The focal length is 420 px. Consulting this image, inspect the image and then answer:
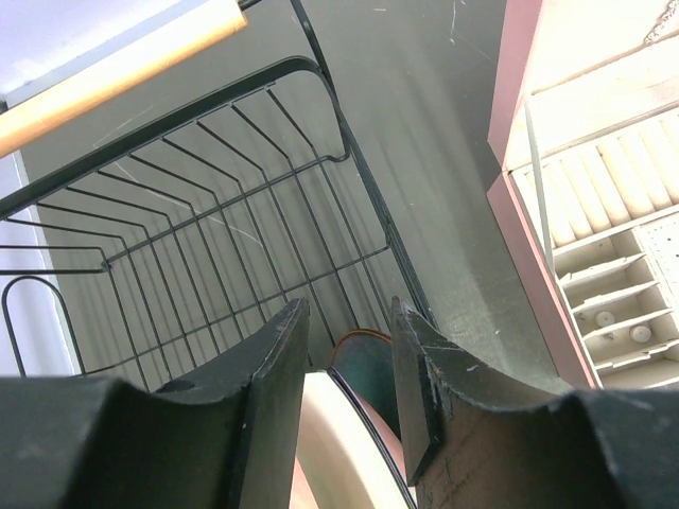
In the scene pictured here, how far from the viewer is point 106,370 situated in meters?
0.417

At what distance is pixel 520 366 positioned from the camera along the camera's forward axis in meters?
0.357

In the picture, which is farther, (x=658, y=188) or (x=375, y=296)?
(x=375, y=296)

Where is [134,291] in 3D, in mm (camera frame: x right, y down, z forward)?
(-214, 36, 418)

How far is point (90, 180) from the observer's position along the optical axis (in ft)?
1.440

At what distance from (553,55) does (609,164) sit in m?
0.112

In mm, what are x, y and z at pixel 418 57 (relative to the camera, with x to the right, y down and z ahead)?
(70, -188, 392)

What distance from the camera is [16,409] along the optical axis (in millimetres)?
33

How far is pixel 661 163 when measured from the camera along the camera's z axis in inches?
11.27

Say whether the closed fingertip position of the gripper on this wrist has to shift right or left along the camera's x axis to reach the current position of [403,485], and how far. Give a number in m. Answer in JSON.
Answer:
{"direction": "right", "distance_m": 0.024}

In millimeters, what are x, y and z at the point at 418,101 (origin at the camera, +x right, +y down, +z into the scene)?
(69, -145, 389)

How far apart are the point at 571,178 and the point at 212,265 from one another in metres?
0.319

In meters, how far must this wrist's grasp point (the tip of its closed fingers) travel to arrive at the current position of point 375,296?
0.232

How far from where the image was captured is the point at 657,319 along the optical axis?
28.4cm

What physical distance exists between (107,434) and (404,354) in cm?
7.8

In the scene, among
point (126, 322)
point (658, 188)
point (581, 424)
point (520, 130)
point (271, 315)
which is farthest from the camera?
point (126, 322)

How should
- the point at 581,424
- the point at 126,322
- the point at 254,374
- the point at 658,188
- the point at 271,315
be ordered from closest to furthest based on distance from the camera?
the point at 581,424 < the point at 254,374 < the point at 658,188 < the point at 271,315 < the point at 126,322

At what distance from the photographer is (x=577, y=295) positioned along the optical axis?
0.286 meters

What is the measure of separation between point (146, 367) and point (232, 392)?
15.73 inches

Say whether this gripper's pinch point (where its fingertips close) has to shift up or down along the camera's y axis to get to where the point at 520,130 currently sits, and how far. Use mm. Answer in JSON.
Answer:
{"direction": "up", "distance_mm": 94}

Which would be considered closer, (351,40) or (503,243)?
(503,243)

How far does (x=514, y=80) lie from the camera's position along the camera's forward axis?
0.699 feet

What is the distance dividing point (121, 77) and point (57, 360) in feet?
1.097

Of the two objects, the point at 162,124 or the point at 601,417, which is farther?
the point at 162,124

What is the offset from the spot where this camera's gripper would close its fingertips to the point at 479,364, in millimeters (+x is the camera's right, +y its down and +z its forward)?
(27, 4, -62)

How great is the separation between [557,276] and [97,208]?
0.439 meters

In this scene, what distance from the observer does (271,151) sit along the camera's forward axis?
408 millimetres
